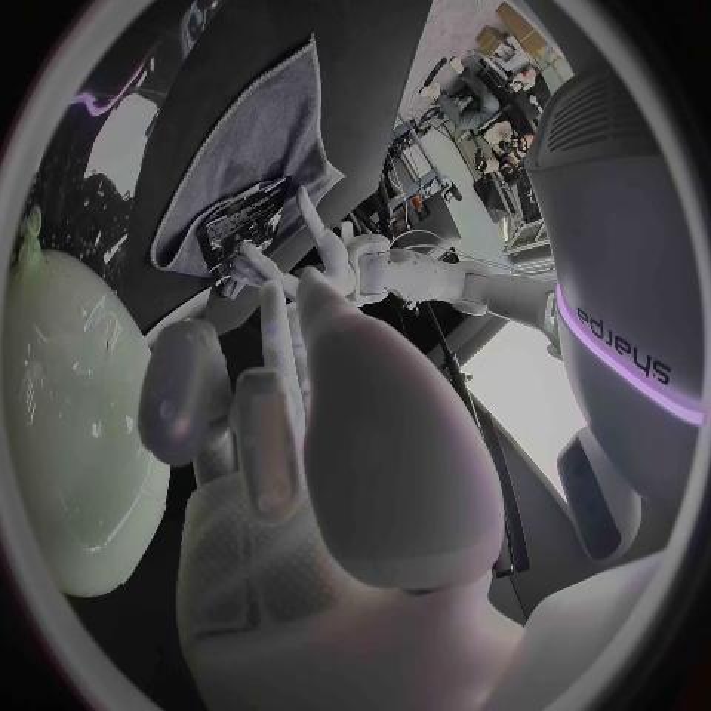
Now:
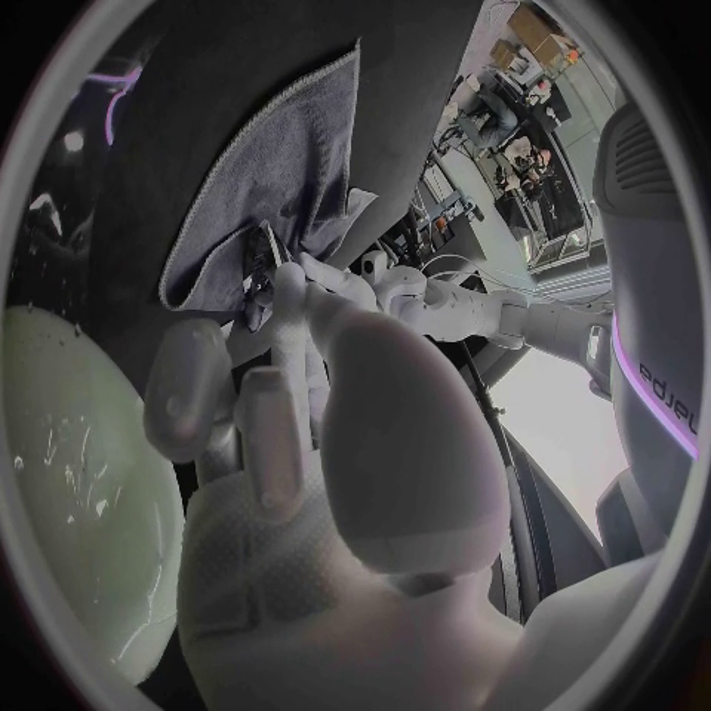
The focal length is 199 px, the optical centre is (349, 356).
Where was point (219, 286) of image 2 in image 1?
[200, 252]
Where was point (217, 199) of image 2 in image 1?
[200, 176]
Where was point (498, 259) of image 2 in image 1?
[473, 239]
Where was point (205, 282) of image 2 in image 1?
[188, 247]
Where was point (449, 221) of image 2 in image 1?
[425, 199]
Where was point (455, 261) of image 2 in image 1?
[427, 236]
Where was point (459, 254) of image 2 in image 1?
[432, 230]
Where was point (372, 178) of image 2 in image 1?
[337, 157]
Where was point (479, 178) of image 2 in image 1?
[458, 159]
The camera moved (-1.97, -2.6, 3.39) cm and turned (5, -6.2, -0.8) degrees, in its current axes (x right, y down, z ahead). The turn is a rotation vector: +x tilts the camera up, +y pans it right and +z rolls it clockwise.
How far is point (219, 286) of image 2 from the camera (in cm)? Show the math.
Match in image 1: (200, 252)
Lens distortion: too large to triangulate
Depth ≈ 18.5 cm
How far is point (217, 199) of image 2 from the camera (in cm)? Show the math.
Match in image 1: (200, 176)
Lens distortion: too large to triangulate
Depth ≈ 10.8 cm
